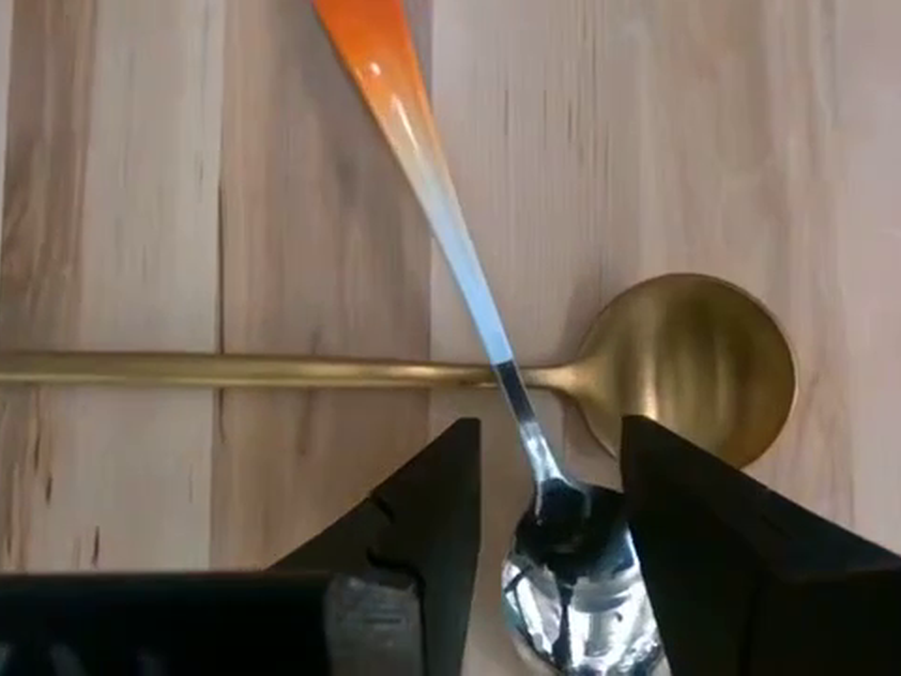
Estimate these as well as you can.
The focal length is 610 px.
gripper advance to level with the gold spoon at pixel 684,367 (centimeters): 1.2
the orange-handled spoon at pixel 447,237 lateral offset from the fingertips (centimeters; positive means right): -2.1
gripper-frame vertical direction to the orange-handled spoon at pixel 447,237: up
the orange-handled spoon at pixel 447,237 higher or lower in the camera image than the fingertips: higher
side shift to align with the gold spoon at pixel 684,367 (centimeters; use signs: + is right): 2.5
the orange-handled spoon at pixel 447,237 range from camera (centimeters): 12.4
